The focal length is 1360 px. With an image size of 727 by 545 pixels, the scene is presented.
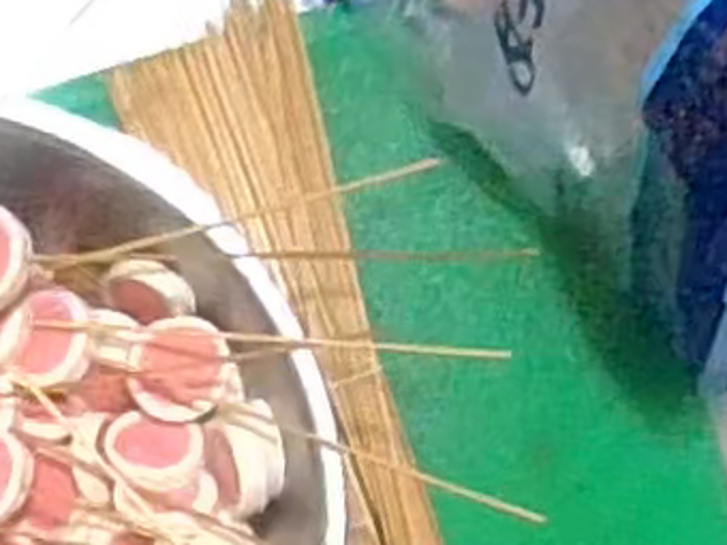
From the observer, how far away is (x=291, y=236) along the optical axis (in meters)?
0.593

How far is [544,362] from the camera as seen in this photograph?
63.2 centimetres

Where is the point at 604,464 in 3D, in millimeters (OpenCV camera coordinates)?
(107, 87, 626)

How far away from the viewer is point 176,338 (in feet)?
1.712

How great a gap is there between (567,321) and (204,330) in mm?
181

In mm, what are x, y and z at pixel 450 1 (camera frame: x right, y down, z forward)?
(36, -116, 615)

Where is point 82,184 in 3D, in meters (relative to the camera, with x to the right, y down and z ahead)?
(-0.119, -0.037, 0.573)

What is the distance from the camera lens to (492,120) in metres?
0.620

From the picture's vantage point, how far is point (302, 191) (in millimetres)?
601

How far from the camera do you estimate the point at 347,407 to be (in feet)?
1.939

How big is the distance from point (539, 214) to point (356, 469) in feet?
0.455

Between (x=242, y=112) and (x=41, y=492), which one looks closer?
(x=41, y=492)

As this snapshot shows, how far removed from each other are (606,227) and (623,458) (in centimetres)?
10.3

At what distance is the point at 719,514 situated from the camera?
625mm

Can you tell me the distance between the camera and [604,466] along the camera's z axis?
626 mm

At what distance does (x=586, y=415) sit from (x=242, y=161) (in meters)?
0.191

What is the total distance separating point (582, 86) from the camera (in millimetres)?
604

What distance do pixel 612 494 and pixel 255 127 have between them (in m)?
0.228

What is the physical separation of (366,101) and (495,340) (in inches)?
4.85
